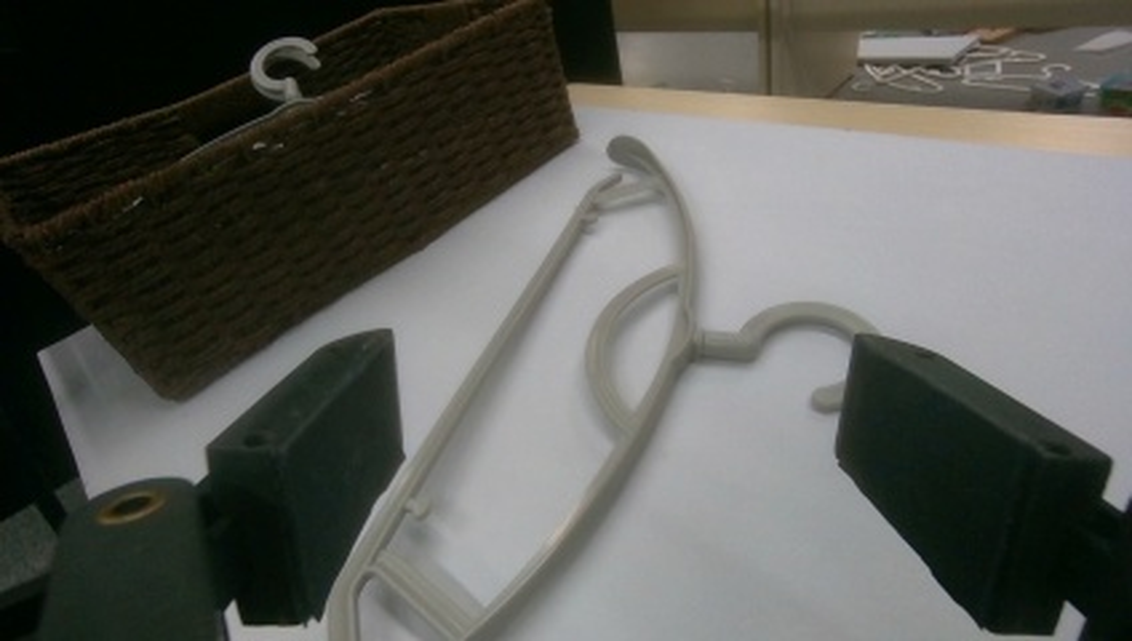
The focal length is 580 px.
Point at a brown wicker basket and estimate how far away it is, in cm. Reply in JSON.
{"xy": [198, 247], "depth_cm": 34.1}
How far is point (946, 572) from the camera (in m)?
0.076
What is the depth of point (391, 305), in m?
0.386
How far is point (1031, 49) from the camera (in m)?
1.757
